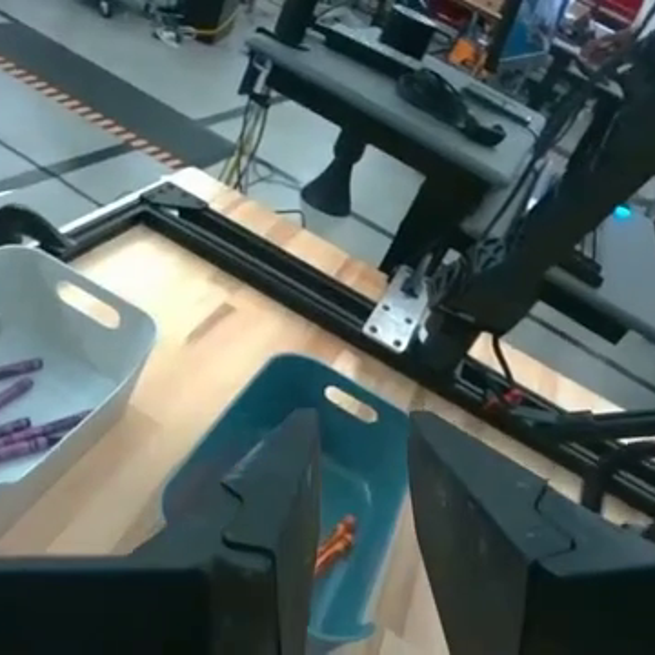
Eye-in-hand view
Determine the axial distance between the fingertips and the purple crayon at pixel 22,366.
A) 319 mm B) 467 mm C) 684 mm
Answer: A)
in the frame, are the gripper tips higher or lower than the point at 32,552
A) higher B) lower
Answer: A)
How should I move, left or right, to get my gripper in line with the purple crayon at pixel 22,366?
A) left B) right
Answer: A)
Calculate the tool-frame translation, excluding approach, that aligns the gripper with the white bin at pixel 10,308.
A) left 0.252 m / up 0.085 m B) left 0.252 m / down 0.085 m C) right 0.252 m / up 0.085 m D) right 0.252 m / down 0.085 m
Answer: B)
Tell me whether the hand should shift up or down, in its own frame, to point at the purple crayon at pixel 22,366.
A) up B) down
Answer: B)
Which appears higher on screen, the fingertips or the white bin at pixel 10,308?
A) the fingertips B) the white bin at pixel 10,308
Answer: B)
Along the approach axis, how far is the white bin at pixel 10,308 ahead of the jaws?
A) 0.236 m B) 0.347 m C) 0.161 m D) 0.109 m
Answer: B)
